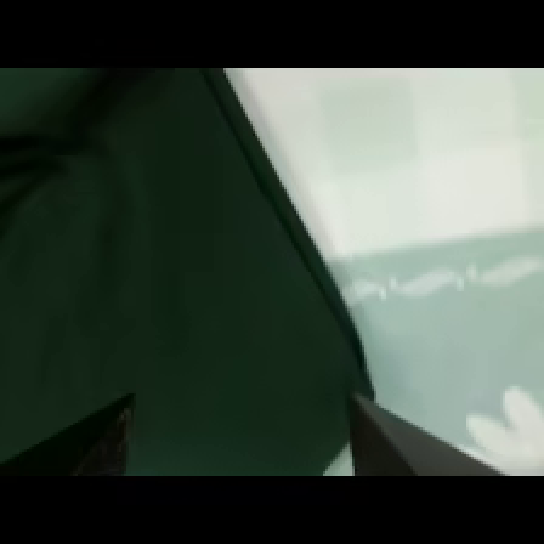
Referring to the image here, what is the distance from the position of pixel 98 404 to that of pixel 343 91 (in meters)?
0.214

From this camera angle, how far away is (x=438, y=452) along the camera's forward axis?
0.143 metres

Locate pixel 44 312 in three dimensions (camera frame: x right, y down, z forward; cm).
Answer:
(-11.1, 0.6, 32.2)

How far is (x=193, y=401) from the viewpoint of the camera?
1.017 feet

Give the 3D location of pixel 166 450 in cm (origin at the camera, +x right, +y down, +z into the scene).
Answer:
(-4.0, 8.5, 31.9)

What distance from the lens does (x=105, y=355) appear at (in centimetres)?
31.7

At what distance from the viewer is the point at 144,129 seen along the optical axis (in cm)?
28.9

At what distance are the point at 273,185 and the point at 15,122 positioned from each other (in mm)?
146

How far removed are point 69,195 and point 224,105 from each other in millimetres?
99

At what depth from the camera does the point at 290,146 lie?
279 millimetres

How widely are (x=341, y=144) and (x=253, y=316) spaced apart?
0.319 ft

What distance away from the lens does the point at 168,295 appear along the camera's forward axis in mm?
302

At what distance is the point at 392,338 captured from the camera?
278 mm

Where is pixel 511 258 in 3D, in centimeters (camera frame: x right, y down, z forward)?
(12.3, -2.0, 25.0)

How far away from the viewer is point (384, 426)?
0.163 meters

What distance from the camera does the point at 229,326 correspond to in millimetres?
298

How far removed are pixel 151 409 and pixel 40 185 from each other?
0.459ft
